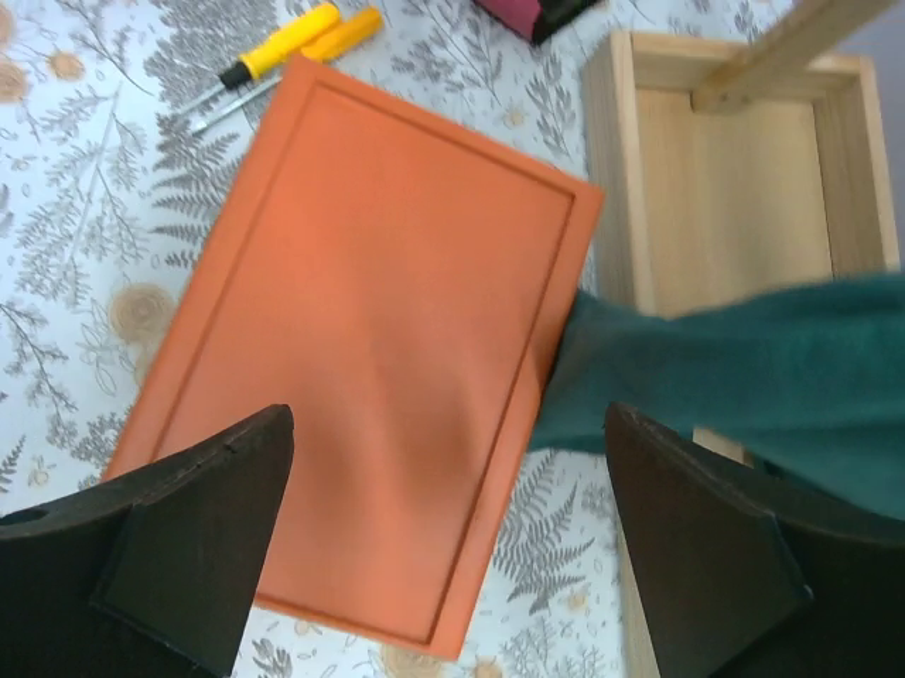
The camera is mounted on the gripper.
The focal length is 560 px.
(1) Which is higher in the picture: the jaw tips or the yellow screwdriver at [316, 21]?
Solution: The yellow screwdriver at [316, 21]
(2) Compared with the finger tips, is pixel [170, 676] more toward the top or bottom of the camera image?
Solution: Bottom
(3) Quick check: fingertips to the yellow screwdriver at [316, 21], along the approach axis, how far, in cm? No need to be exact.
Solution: 34 centimetres
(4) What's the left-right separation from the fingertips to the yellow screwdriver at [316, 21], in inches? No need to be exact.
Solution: Left: 4 inches
